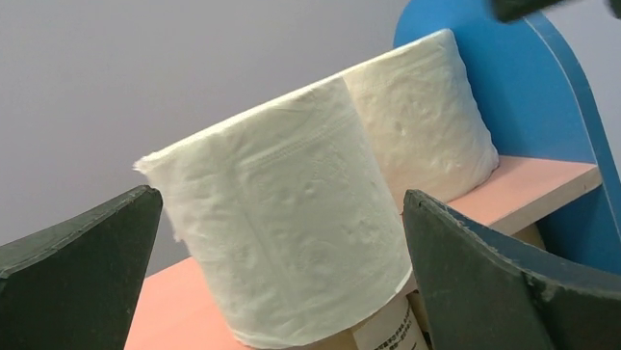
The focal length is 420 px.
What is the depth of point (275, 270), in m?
0.17
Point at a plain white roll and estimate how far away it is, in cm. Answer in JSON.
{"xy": [271, 184], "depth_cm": 16.9}
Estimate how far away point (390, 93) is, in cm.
25.6
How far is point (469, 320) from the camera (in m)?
0.09
